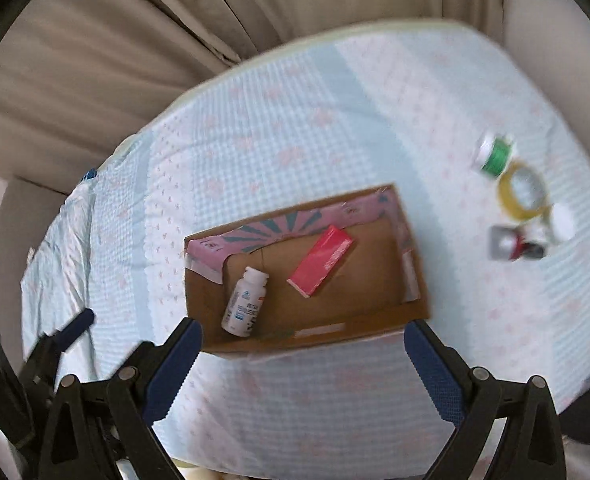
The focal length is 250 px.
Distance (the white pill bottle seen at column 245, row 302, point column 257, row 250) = 3.7 in
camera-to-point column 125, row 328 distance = 19.4 in
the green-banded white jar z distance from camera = 10.6 in
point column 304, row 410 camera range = 12.7 in
